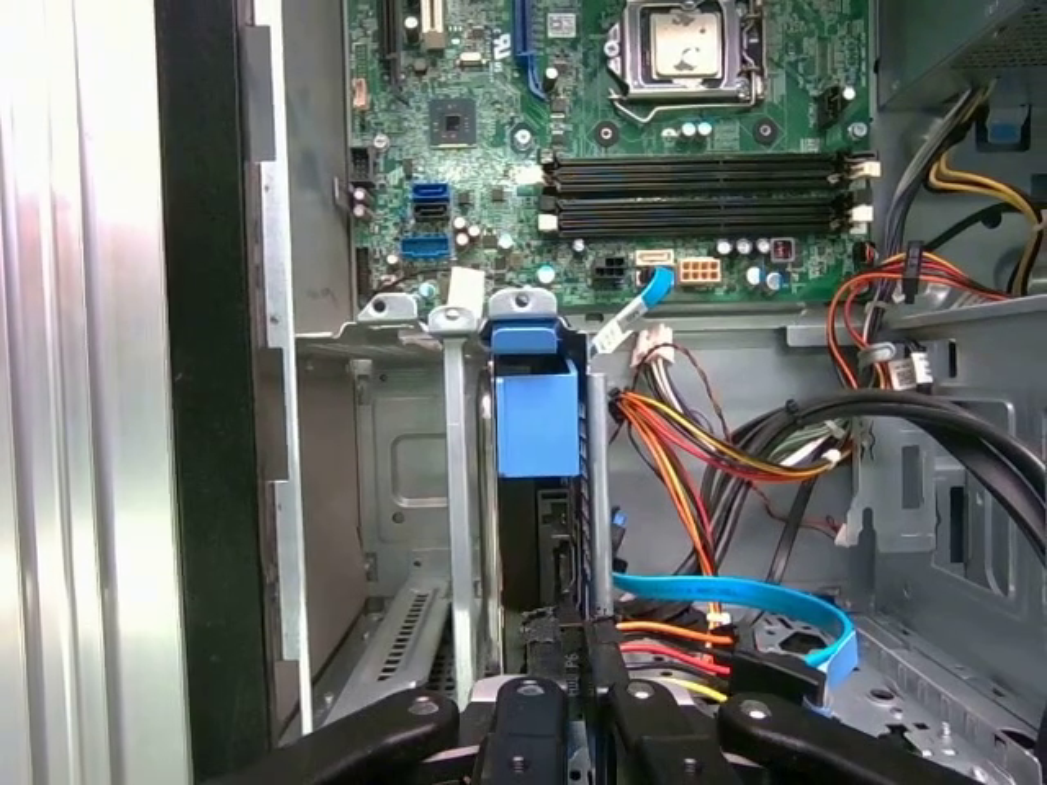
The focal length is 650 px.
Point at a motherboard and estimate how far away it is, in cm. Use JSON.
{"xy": [568, 148], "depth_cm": 30.6}
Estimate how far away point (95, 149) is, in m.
0.32
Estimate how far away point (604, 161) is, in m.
0.30
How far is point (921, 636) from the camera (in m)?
0.28
